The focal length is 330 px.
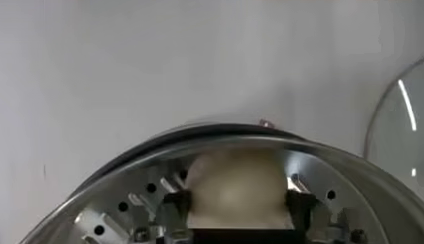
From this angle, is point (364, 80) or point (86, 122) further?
point (364, 80)

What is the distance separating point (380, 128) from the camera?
413mm

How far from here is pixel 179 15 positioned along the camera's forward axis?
37.7 centimetres

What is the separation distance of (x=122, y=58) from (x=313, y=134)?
9.58 inches

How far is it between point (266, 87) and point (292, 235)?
258 millimetres

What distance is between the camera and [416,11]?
1.381 ft

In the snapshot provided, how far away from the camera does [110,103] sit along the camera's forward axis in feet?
1.202

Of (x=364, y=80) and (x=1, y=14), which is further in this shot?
(x=364, y=80)

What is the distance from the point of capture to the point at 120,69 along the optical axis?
36.7 cm

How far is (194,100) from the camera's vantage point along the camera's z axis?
0.379 metres

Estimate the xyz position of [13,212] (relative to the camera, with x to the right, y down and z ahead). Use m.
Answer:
(-0.213, 0.097, 0.357)

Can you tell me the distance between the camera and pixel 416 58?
0.421 meters

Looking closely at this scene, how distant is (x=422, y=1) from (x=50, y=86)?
1.562 ft

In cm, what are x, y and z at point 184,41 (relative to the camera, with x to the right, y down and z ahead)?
(-3.1, -9.2, 37.7)

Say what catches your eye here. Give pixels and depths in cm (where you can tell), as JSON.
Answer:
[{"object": "perforated tray", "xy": [105, 235], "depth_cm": 25.5}, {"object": "baozi", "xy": [234, 188]}]

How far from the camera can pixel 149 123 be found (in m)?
0.373

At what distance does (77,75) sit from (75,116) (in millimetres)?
45
